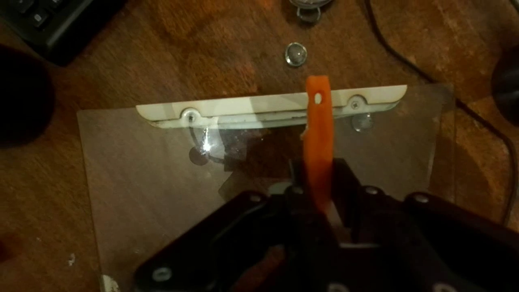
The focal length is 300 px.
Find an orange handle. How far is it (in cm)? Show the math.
Position in the image: (318, 138)
Edges: (303, 144), (333, 144)
Span in the image = 333 - 303 = 30 px
True span ≈ 1.5 cm
Depth = focal length · true span / span in the image = 300 · 1.5 / 30 = 15.0 cm
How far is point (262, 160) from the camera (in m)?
0.253
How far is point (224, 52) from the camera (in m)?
0.248
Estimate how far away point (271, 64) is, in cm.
25.0
